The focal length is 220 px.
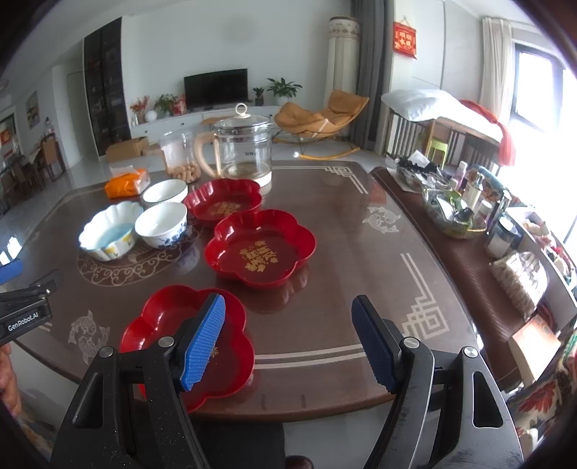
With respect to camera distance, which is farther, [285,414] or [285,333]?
[285,333]

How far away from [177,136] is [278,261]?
18.10 inches

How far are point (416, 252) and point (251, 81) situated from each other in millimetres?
2880

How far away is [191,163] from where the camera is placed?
0.579m

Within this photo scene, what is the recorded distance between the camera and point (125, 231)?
0.421 meters

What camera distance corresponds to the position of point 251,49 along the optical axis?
202.3cm

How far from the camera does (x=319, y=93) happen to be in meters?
2.460

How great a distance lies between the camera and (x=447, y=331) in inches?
10.22

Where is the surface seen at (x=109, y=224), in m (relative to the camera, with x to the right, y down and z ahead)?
(-0.433, -0.034, 0.421)

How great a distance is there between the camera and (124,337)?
0.208 meters

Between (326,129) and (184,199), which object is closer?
(184,199)

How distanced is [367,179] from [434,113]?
4.403 ft

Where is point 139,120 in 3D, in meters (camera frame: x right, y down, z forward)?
(-2.083, -1.691, 2.341)

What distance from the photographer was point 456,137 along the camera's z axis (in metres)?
1.923

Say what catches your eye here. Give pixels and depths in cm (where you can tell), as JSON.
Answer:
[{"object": "glass kettle", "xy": [242, 148]}, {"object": "basket", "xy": [454, 209], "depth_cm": 55.7}]

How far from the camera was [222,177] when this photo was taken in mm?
572

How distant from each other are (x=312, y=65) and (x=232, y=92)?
1095 mm

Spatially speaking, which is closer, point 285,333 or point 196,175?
point 285,333
